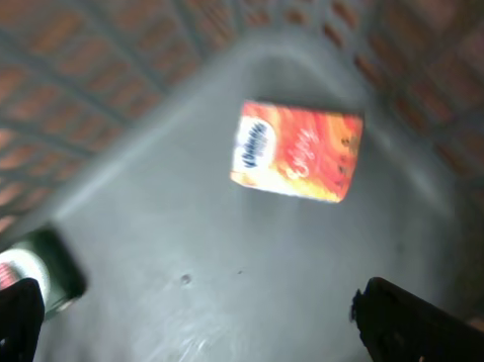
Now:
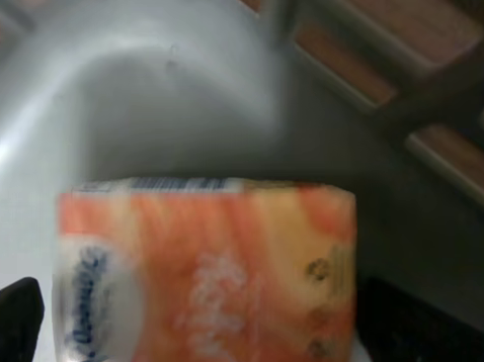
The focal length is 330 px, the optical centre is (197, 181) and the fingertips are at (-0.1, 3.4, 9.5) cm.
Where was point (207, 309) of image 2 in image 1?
[301, 149]
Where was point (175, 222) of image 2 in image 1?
[293, 118]
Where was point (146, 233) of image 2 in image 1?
[281, 120]
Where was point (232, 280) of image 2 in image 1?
[313, 140]
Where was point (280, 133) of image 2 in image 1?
[339, 98]
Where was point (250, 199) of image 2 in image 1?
[324, 113]
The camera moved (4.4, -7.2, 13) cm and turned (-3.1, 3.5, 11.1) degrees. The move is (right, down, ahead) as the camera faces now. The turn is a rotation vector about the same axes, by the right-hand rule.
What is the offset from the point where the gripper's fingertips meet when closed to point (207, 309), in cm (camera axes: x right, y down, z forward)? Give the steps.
In image 1: (301, 149)
Lens distortion: small
With the camera's turn undone = (301, 149) rotated by (3.1, -3.5, -11.1) degrees = (270, 114)
Shift in y = 114 − 309 = -195 px
Pixels from centre = 114 − 181 = -67 px
Depth = (focal length × move down − pixels from centre × move ahead) / shift = (330 × (-7.2) − (-67) × 13) / (-195) = (-2376 − (-871)) / (-195) = -1505 / (-195) = 7.7 cm
Right of the camera = (x − centre x) × depth / focal length = (207 − 197) × 7.7 / 330 = 0.2 cm
Down from the camera = (y − centre y) × depth / focal length = (309 − 181) × 7.7 / 330 = 3.0 cm
Offset = (right, down, depth) − fingertips = (0.2, 3.0, 7.7) − (-0.1, 3.4, 9.5) = (0.3, -0.4, -1.8) cm
Is that point where the fingertips would close? maybe
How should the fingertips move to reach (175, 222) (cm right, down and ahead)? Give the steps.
In image 1: (293, 118)
Lens distortion: small
With the camera's turn undone = (293, 118) rotated by (3.1, -3.5, -11.1) degrees = (257, 85)
Shift in y = 85 − 222 = -137 px
Pixels from centre = 85 − 181 = -96 px
Depth = (focal length × move down − pixels from centre × move ahead) / shift = (330 × (-7.2) − (-96) × 13) / (-137) = (-2376 − (-1248)) / (-137) = -1128 / (-137) = 8.2 cm
Right of the camera = (x − centre x) × depth / focal length = (175 − 197) × 8.2 / 330 = -0.5 cm
Down from the camera = (y − centre y) × depth / focal length = (222 − 181) × 8.2 / 330 = 1.0 cm
Offset = (right, down, depth) − fingertips = (-0.5, 1.0, 8.2) − (-0.1, 3.4, 9.5) = (-0.4, -2.4, -1.3) cm
Is that point where the fingertips would close? no
